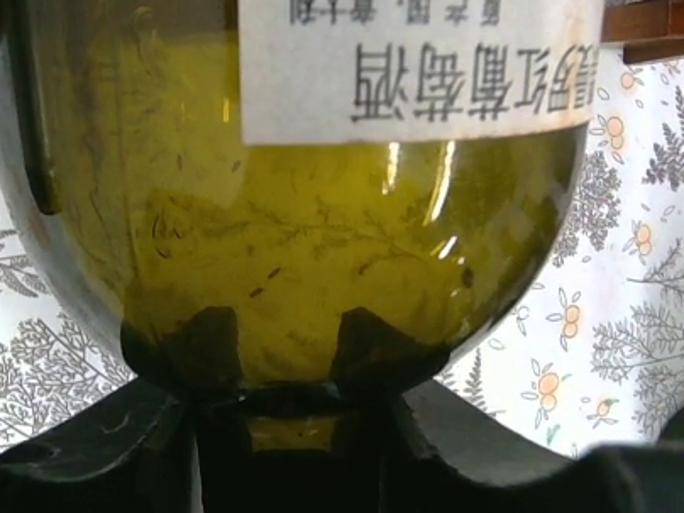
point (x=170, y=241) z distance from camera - 68 millimetres
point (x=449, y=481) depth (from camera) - 66 millimetres
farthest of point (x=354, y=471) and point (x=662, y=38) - point (x=662, y=38)
